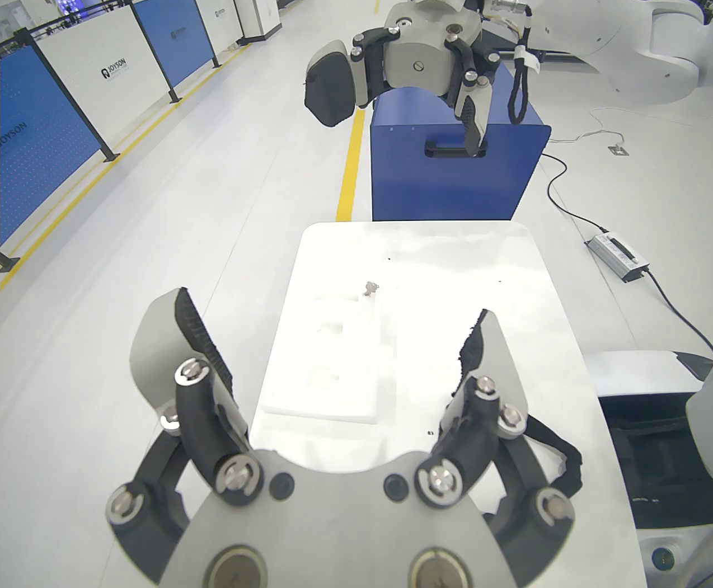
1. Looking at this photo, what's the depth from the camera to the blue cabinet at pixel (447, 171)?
It's 0.69 m away.
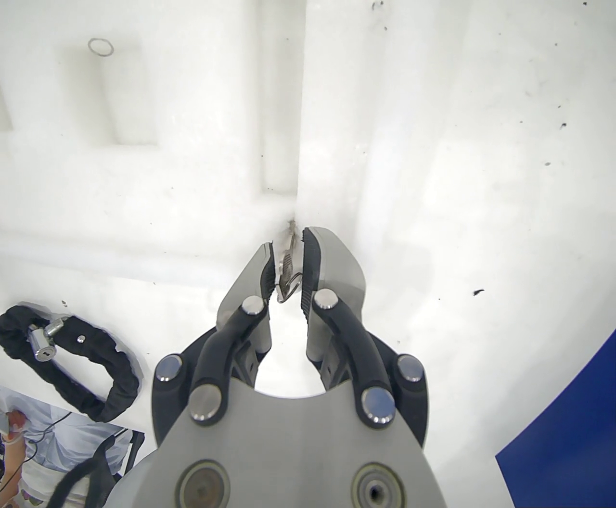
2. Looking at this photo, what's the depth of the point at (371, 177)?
It's 0.14 m away.
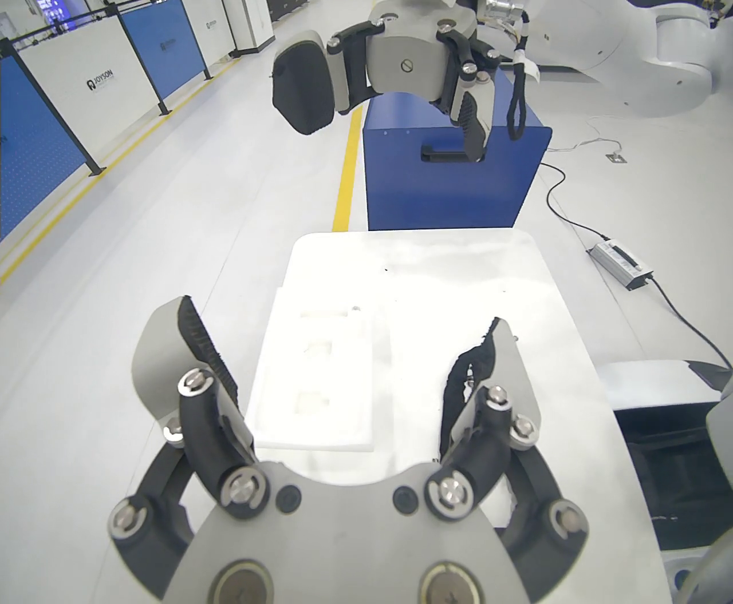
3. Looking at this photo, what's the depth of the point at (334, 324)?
It's 0.52 m away.
